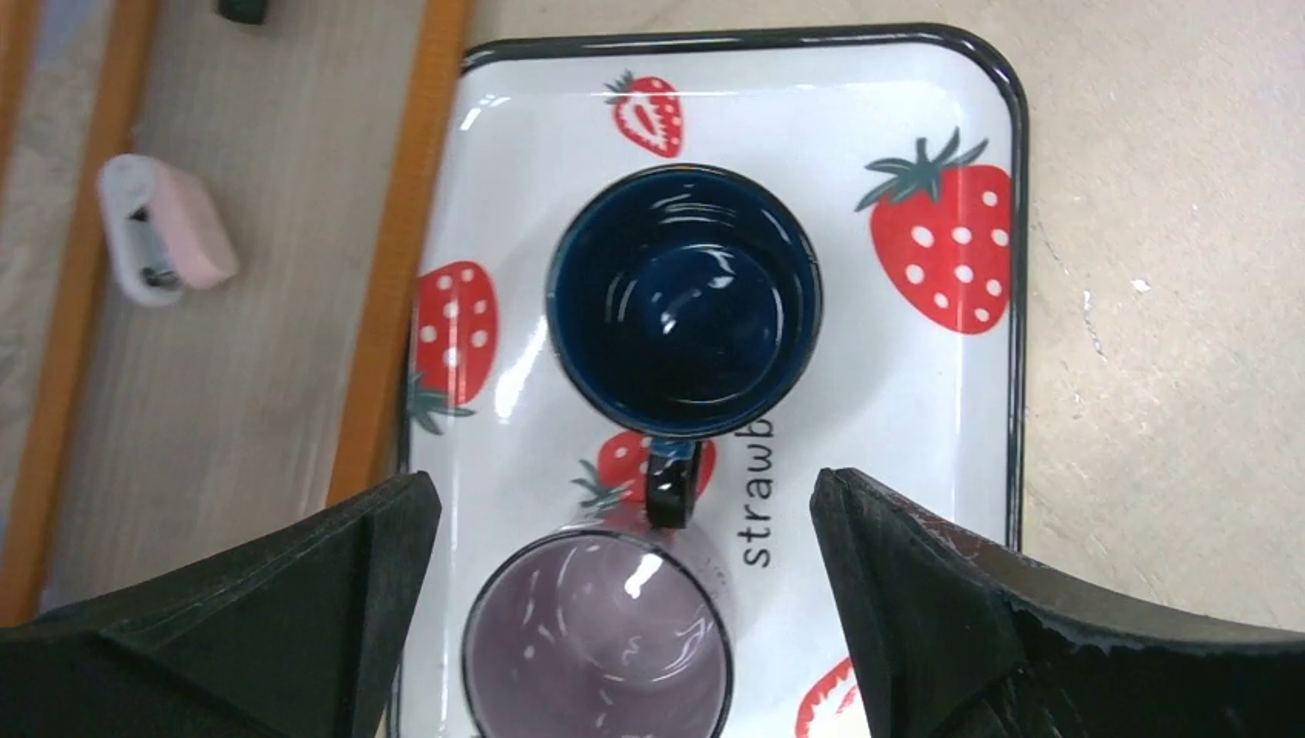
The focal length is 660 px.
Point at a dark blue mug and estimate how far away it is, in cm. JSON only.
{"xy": [682, 292], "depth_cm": 28.5}
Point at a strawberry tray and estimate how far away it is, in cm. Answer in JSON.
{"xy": [867, 119], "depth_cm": 28.6}
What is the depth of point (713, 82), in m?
0.295
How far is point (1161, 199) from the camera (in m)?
0.272
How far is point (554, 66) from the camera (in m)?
0.300
